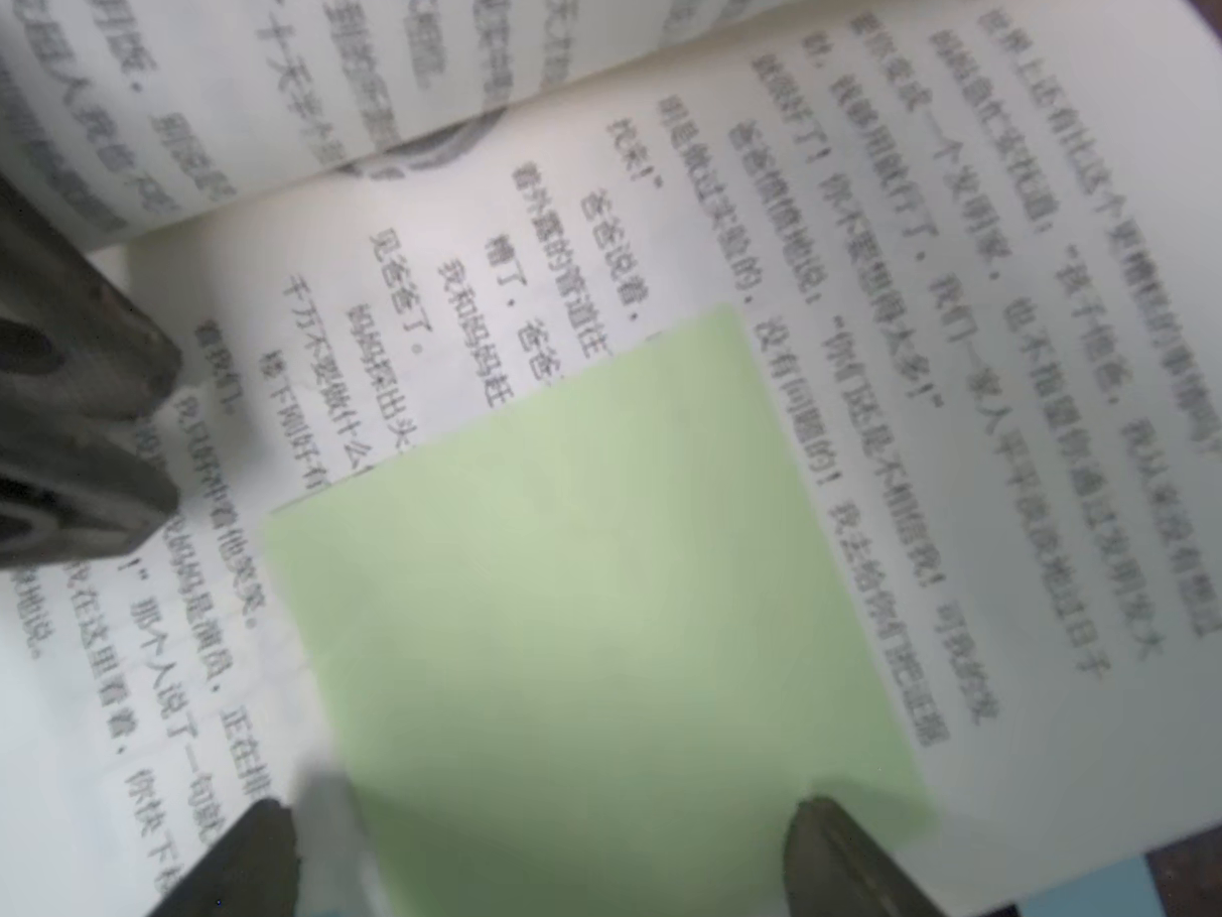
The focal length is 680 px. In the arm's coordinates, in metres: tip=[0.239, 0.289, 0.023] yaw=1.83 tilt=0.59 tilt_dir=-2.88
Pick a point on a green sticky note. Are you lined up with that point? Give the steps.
Green sticky note: at (571, 605)
Spot straight below the gripper: (542, 802)
Gap right in the picture ≈ 0.005 m
Gap up in the picture ≈ 0.029 m
Picture right, in the arm's axes = (cos(yaw), sin(yaw)) = (cos(1.83), sin(1.83)) = (-0.256, 0.967)
Picture up, in the arm's axes = (-sin(yaw), cos(yaw)) = (-0.967, -0.256)
Move = gap right × picture right + gap up × picture up = 0.005 × (-0.256, 0.967) + 0.029 × (-0.967, -0.256) = (-0.029, -0.003) m
Target = tip + move = (0.239, 0.289) + (-0.029, -0.003) = (0.210, 0.286) m
Length of the move = √((-0.029)² + (-0.003)²) = 0.029 m
Lined up (within 0.02 m)? 0.029 ≥ 0.02, so no
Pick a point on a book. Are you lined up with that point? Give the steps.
Book: at (793, 416)
Spot straight below the gripper: (542, 802)
Gap right in the picture ≈ 0.039 m
Gap up in the picture ≈ 0.056 m
Picture right, in the arm's axes = (cos(yaw), sin(yaw)) = (cos(1.83), sin(1.83)) = (-0.256, 0.967)
Picture up, in the arm's axes = (-sin(yaw), cos(yaw)) = (-0.967, -0.256)
Move = gap right × picture right + gap up × picture up = 0.039 × (-0.256, 0.967) + 0.056 × (-0.967, -0.256) = (-0.064, 0.023) m
Target = tip + move = (0.239, 0.289) + (-0.064, 0.023) = (0.175, 0.312) m
Length of the move = √((-0.064)² + 0.023²) = 0.068 m
Lined up (within 0.02 m)? 0.068 ≥ 0.02, so no
